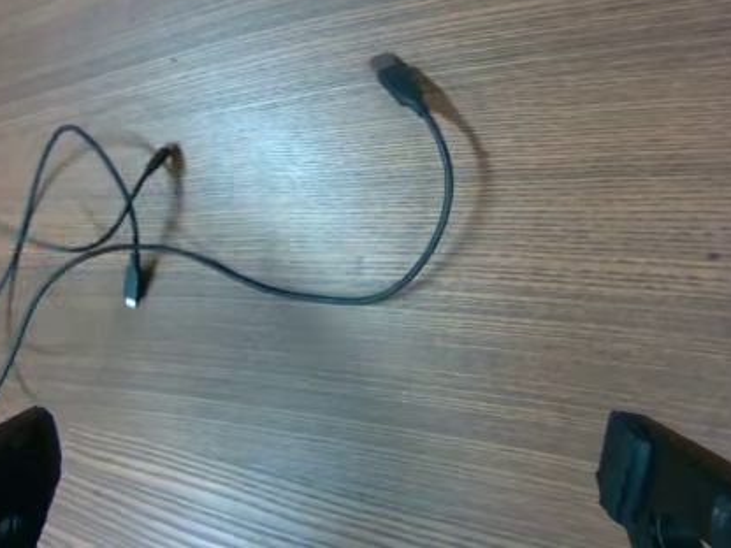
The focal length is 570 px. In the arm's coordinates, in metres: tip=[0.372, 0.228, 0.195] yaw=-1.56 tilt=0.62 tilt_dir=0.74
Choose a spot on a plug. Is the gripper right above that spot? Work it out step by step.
Plug: at (392, 81)
Where the gripper would land: (520, 312)
Offset right in the image ≈ -0.067 m
Offset up in the image ≈ 0.121 m
Image right, in the arm's axes = (cos(yaw), sin(yaw)) = (cos(-1.56), sin(-1.56)) = (0.011, -1.000)
Image up, in the arm's axes = (-sin(yaw), cos(yaw)) = (1.000, 0.011)
Move = offset right × image right + offset up × image up = -0.067 × (0.011, -1.000) + 0.121 × (1.000, 0.011) = (0.120, 0.068) m
Target = tip + move = (0.372, 0.228) + (0.120, 0.068) = (0.492, 0.296) m
Length of the move = √(0.120² + 0.068²) = 0.138 m
Lined up (within 0.02 m)? 0.138 ≥ 0.02, so no
